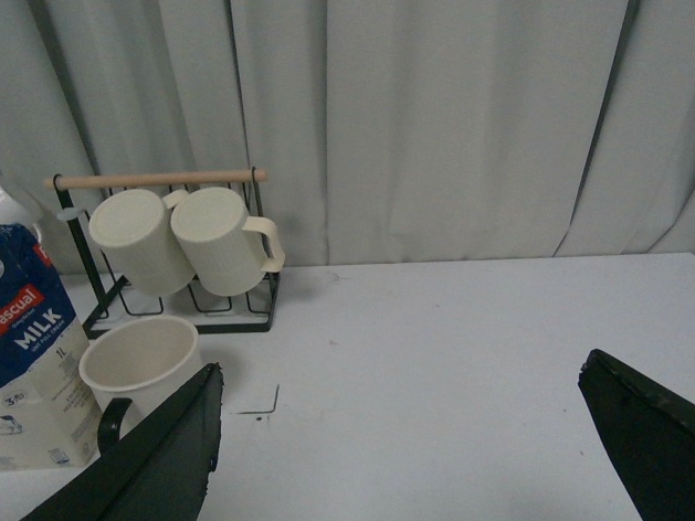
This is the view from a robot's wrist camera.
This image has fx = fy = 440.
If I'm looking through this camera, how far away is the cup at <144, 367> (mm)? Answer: 419
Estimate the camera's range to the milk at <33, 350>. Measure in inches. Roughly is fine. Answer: 12
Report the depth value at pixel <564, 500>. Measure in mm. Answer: 336
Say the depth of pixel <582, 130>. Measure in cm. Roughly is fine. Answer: 52
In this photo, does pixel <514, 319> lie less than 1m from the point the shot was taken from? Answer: Yes.
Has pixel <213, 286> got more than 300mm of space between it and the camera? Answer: Yes.
